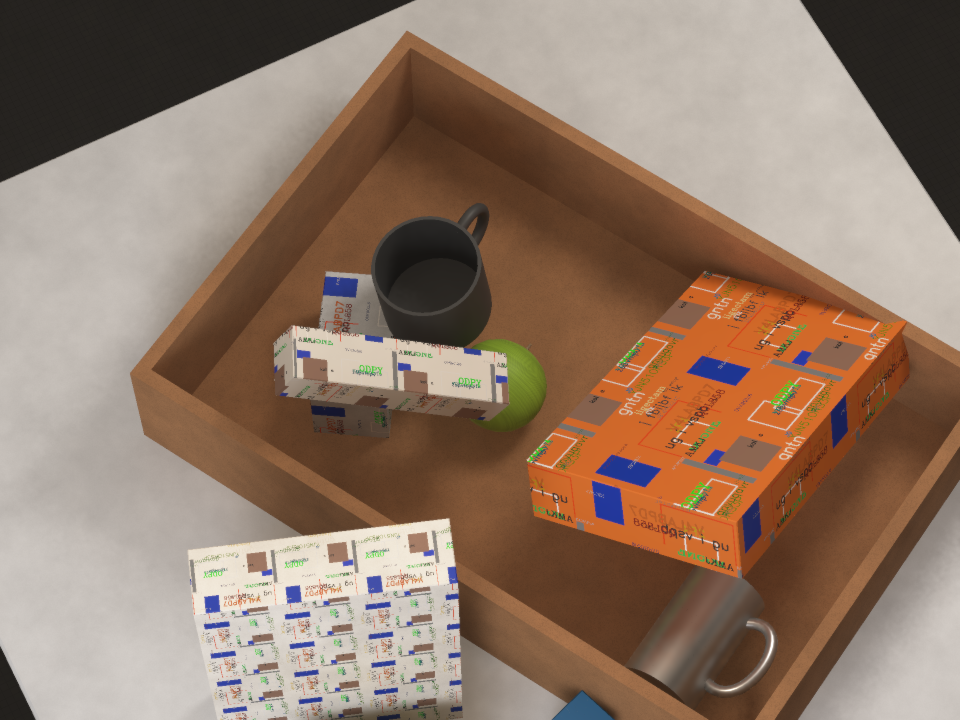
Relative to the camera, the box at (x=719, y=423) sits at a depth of 264 cm.
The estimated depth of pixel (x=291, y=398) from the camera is 283 cm.
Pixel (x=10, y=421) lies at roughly 282 cm from the camera.
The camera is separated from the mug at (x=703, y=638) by 266 cm.
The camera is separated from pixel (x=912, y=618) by 274 cm.
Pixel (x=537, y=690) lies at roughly 271 cm from the camera.
